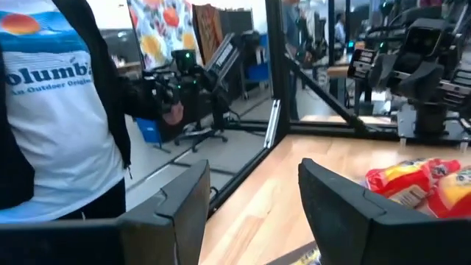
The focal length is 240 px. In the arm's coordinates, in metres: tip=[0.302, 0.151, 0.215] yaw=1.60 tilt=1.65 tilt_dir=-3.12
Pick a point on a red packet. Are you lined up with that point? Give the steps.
Red packet: at (412, 183)
Going straight down, the gripper lands: below the picture
Error right in the picture: about 0.158 m
Error up in the picture: about 0.116 m
Picture right, in the arm's axes = (cos(yaw), sin(yaw)) = (cos(1.60), sin(1.60)) = (-0.029, 1.000)
Picture up, in the arm's axes = (-sin(yaw), cos(yaw)) = (-1.000, -0.029)
Move = error right * picture right + error up * picture up = 0.158 * (-0.029, 1.000) + 0.116 * (-1.000, -0.029) = (-0.121, 0.155) m
New position = tip + move = (0.302, 0.151) + (-0.121, 0.155) = (0.181, 0.306) m
Distance to move = sqrt((-0.121)^2 + 0.155^2) = 0.197 m
Lined up (within 0.02 m)? 0.197 >= 0.02, so no
